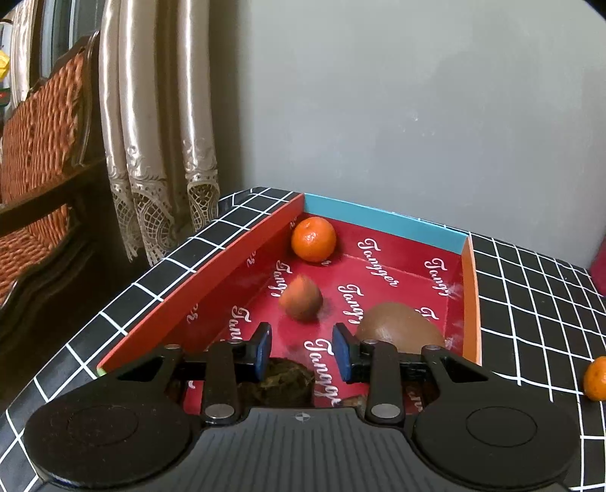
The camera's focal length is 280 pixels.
1. Turn the image a quarter turn counterclockwise. Which of the brown fruit near <396, 323> or the orange near <314, 238> would then be further left?
the orange
2. Suppose both were swapped for identical balls at the same spots. Which ball would appear tinier, the orange near <314, 238> or the brown fruit near <396, 323>?
the orange
3. If the camera's view of one object were obstructed by the other after lining them up, which would be getting obstructed, the orange near <314, 238> or the brown fruit near <396, 323>?
the orange
